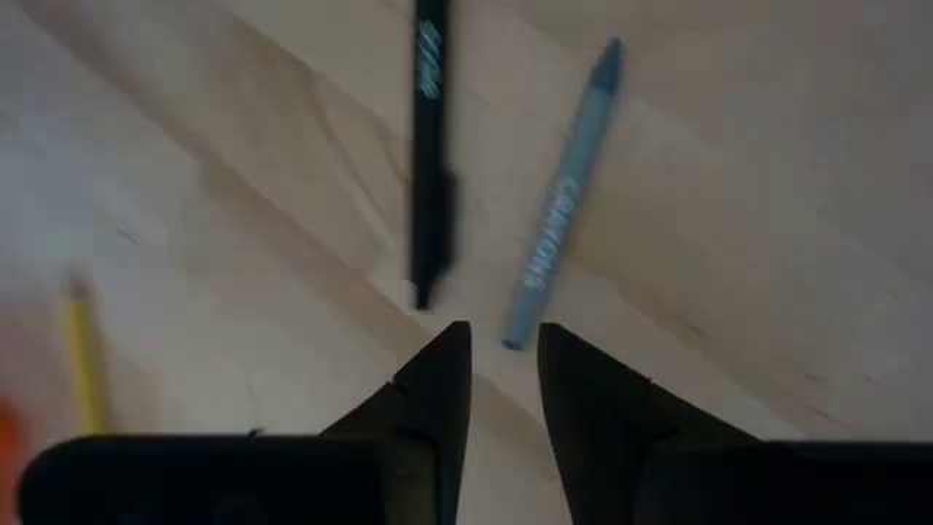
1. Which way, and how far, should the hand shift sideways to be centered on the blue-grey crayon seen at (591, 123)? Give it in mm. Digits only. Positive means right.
+24
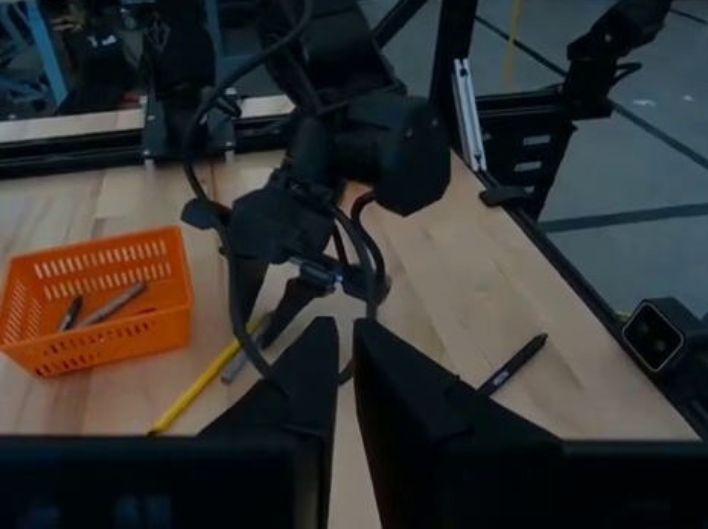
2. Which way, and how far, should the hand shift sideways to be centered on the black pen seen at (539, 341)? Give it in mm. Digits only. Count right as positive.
+191
